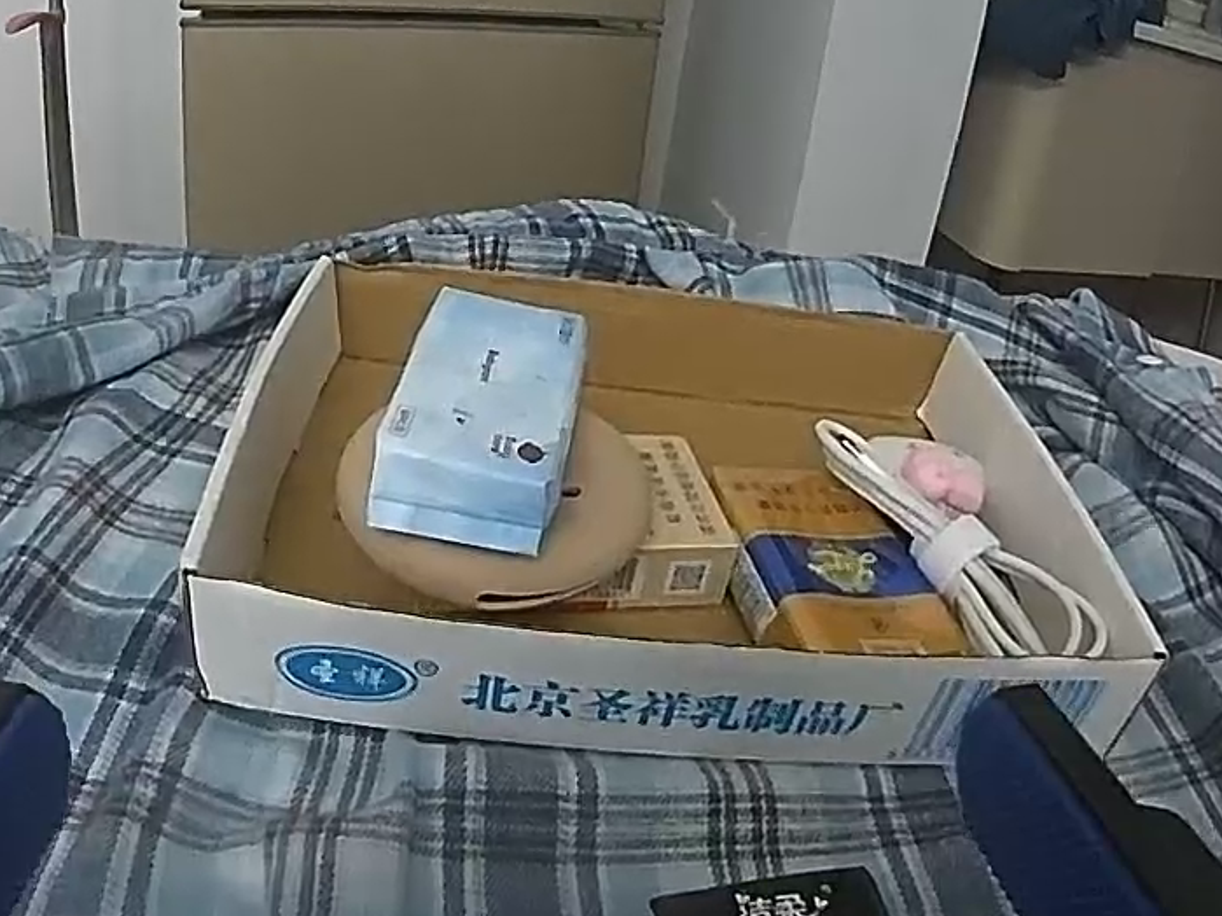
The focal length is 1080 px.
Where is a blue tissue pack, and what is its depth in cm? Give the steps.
Position in the image: (472, 443)
Edges: (390, 403), (570, 439)
Apparent size = sqrt((570 - 390)**2 + (439 - 403)**2) = 184 px
Physical size ~ 4.3 cm
Distance = focal length * physical size / apparent size = 1080 * 4.3 / 184 = 25.2 cm
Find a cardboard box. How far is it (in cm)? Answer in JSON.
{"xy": [298, 624], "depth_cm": 22.5}
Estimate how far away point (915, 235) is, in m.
1.452
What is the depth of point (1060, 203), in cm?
145.3
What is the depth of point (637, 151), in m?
1.210
